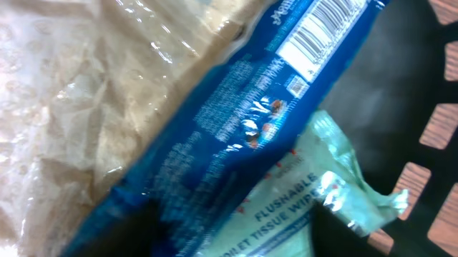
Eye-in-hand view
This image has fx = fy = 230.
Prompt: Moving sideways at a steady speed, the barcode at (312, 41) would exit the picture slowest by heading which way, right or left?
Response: left

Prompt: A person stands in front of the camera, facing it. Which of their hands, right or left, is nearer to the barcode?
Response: left

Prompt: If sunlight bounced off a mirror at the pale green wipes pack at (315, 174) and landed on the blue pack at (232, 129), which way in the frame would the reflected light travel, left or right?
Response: left

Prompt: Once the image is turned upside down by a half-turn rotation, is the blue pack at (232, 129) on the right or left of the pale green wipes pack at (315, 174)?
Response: right

